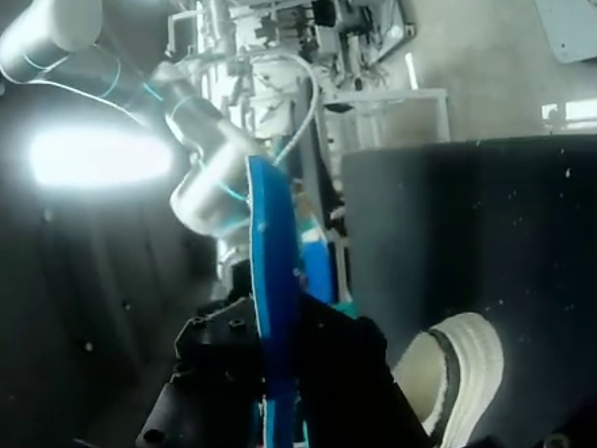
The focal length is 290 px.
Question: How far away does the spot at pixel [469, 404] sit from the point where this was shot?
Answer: It's about 15.0cm away.

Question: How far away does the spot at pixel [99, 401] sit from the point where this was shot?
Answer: It's about 218.0cm away.

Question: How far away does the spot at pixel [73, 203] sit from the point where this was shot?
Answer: It's about 240.1cm away.

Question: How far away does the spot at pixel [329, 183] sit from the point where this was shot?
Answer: It's about 126.4cm away.

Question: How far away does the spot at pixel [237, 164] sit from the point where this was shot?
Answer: It's about 40.6cm away.

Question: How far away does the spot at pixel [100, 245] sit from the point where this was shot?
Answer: It's about 283.0cm away.

